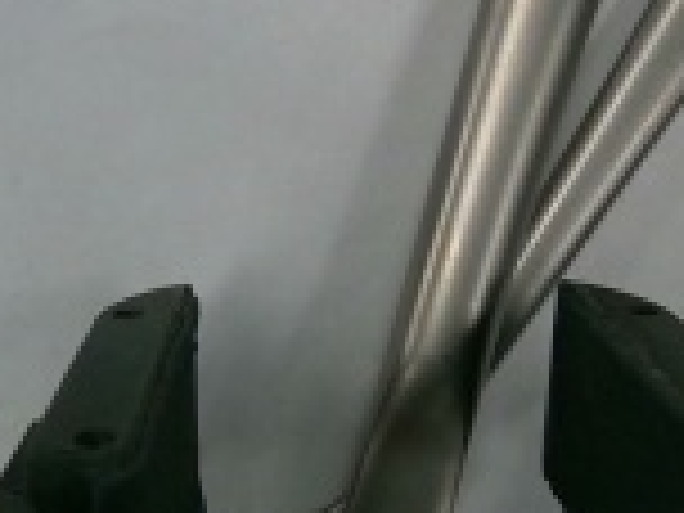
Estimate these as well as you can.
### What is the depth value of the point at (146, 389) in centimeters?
7.7 cm

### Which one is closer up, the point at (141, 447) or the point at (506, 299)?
the point at (141, 447)

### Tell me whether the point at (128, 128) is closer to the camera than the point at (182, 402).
no

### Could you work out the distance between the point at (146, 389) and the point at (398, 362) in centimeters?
4.6 cm

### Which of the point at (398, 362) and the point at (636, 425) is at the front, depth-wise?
the point at (636, 425)

